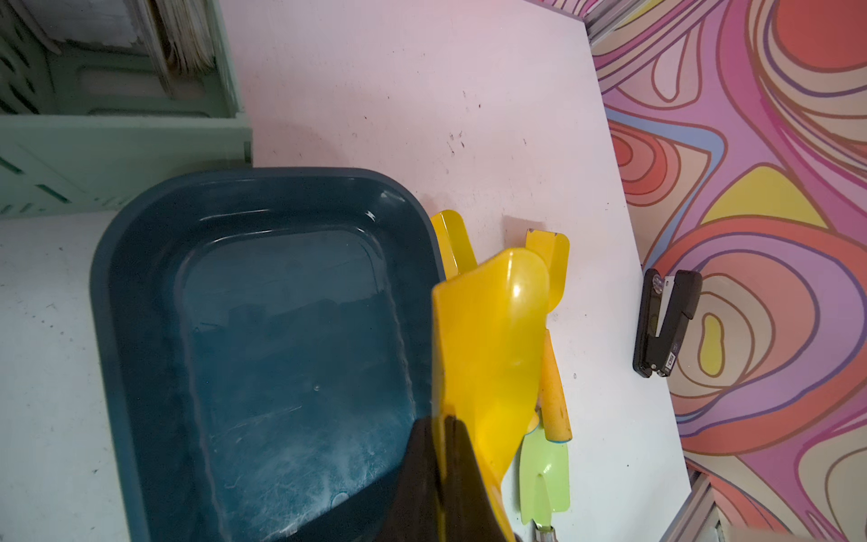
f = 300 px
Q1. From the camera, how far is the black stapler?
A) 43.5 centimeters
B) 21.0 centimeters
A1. A

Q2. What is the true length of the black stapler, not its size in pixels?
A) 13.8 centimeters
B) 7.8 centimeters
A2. A

